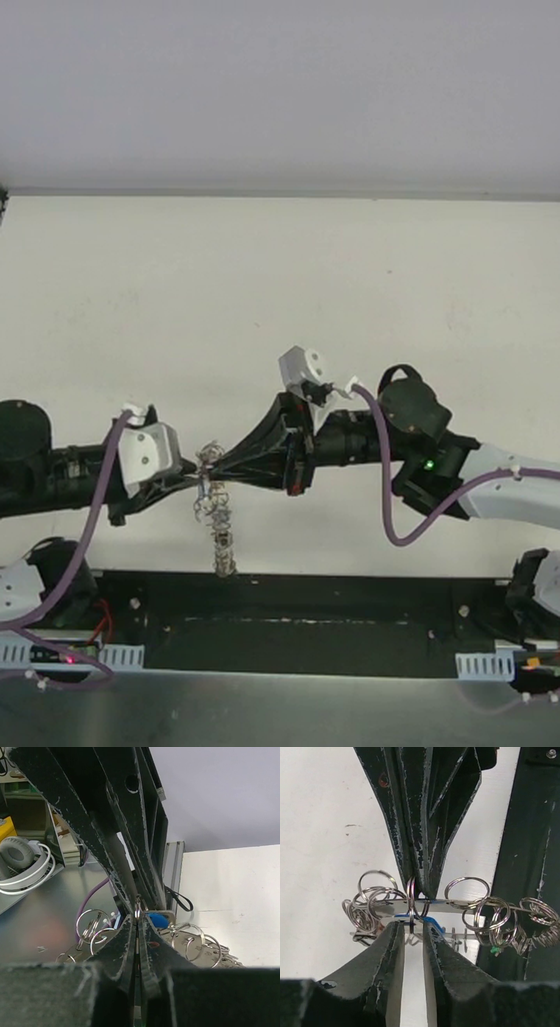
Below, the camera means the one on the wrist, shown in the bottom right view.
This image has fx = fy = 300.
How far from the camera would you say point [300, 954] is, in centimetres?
42.1 cm
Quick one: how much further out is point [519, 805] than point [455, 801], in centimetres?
27.1 cm
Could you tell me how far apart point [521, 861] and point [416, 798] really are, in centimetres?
31.4 cm
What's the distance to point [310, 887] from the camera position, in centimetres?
44.8 cm
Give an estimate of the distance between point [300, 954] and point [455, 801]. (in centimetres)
35.4 cm
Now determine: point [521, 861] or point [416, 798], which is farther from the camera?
point [521, 861]
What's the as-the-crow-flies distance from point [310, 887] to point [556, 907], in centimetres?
34.9 cm
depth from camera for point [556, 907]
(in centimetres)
38.5 cm
